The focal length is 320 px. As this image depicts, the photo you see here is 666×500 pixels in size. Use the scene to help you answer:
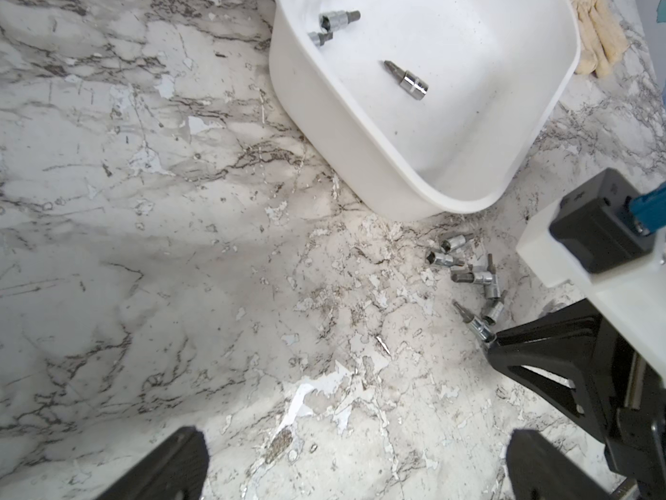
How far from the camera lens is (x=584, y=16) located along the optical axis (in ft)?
1.228

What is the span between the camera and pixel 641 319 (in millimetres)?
123

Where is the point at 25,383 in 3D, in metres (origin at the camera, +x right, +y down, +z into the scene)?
(-0.124, 0.051, 0.138)

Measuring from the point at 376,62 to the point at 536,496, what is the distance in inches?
9.86

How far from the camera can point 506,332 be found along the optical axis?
0.696ft

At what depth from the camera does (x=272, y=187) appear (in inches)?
7.65

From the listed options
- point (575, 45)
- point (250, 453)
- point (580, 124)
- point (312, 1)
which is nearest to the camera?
point (250, 453)

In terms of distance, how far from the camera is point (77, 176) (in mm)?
158

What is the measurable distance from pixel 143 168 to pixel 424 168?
18.0 centimetres

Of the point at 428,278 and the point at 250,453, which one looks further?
the point at 428,278

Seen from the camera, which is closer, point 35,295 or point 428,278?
point 35,295

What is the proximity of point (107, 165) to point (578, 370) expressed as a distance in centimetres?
24.7

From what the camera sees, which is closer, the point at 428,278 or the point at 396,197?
the point at 396,197

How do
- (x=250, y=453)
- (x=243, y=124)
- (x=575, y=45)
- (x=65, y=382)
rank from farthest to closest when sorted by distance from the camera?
(x=575, y=45) > (x=243, y=124) > (x=250, y=453) > (x=65, y=382)

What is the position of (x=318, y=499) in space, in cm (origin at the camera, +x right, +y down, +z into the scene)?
(-0.7, 12.7, 17.2)

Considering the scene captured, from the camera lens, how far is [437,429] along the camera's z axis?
0.208 m

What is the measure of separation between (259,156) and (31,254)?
0.365 feet

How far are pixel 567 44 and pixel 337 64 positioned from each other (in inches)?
7.46

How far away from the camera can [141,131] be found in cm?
17.2

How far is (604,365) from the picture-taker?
5.59 inches

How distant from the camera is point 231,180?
18.6 cm

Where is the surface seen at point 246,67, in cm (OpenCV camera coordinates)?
(-5.1, -10.3, 20.2)

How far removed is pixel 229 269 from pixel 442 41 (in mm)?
252
